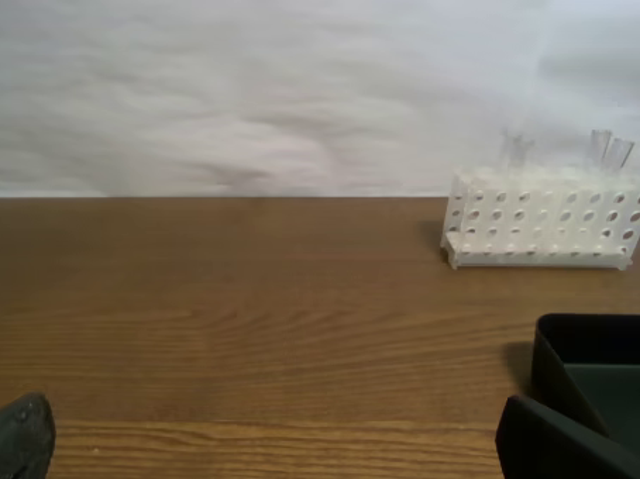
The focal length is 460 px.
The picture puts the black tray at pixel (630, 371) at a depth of 33.8 centimeters.
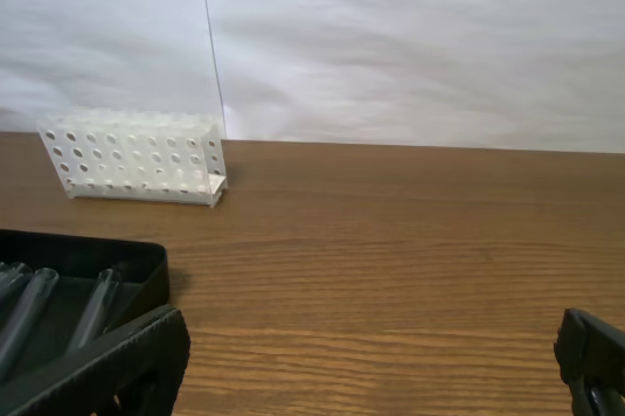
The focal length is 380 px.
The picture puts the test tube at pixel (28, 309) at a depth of 30.4 centimeters.
